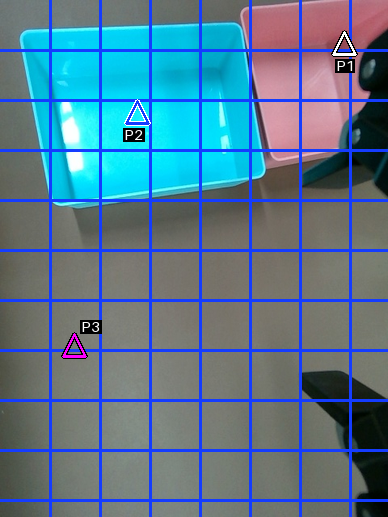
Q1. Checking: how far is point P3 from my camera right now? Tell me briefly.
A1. The distance between the lens and point P3 is 528 mm.

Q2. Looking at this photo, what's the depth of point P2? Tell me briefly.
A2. Point P2 lies at roughly 547 mm from the camera.

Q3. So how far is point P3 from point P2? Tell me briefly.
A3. Taking depth into account, point P3 and point P2 are 418 mm apart.

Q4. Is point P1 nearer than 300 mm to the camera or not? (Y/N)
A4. N

